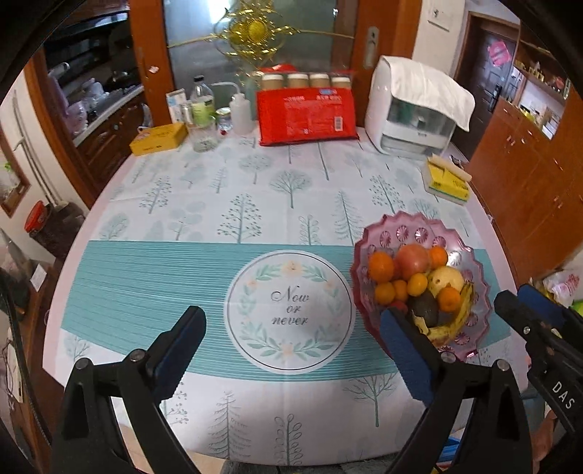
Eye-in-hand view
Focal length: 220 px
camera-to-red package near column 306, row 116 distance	52.6 centimeters
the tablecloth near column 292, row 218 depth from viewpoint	43.7 centimeters
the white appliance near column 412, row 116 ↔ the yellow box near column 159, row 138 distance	74.8 centimeters
